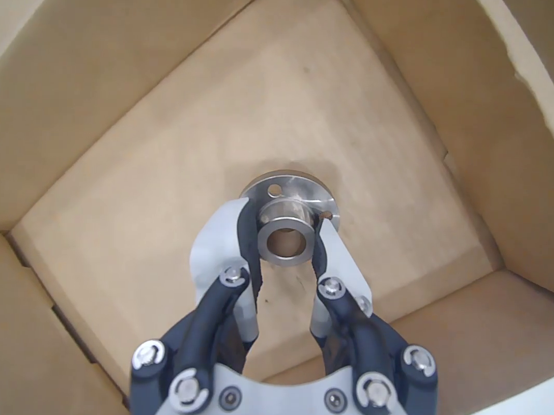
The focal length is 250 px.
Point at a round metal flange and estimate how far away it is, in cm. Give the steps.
Pixel: (292, 203)
Opposite edges: (279, 171), (308, 260)
Span in the image = sqrt((308 - 279)^2 + (260 - 171)^2) = 94 px
Actual span: about 4.7 cm
Depth = focal length * actual span / span in the image = 250 * 4.7 / 94 = 12.5 cm
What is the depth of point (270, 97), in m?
0.14
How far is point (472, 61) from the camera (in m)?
0.08
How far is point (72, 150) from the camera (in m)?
0.15
